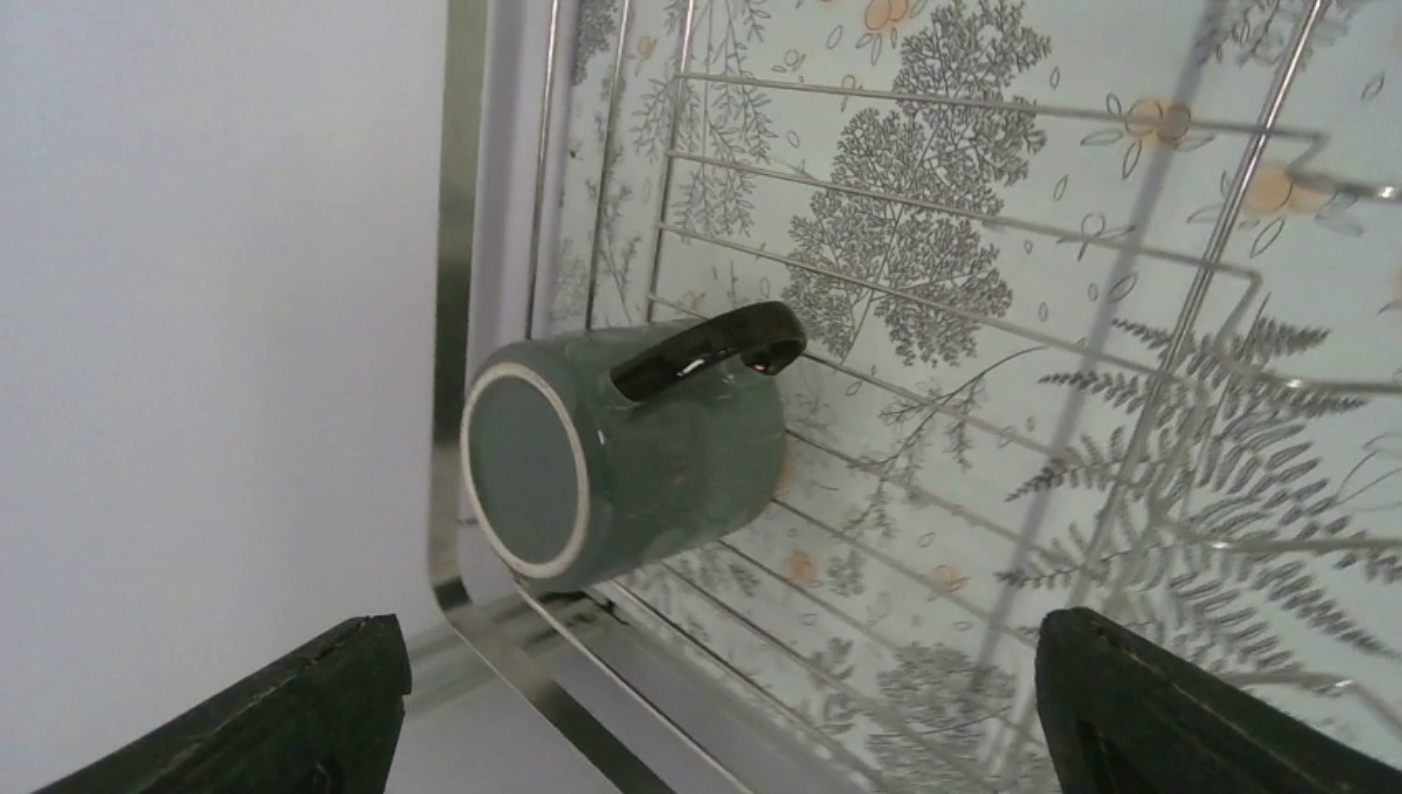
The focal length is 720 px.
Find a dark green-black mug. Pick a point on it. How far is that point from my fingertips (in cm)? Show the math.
Where the fingertips would meet: at (717, 654), depth ≈ 9.5 cm
Dark green-black mug: at (620, 417), depth ≈ 21.6 cm
Ahead = object depth - fingertip depth = 21.6 - 9.5 = 12.1 cm
Right of the fingertips ≈ -2.7 cm
Down from the fingertips ≈ -2.8 cm
Total distance = √(ahead² + right² + down²) = √(12.1² + (-2.7)² + (-2.8)²) = 12.7 cm
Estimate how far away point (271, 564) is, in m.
0.33
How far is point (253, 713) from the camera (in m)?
0.07
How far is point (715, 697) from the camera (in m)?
0.36
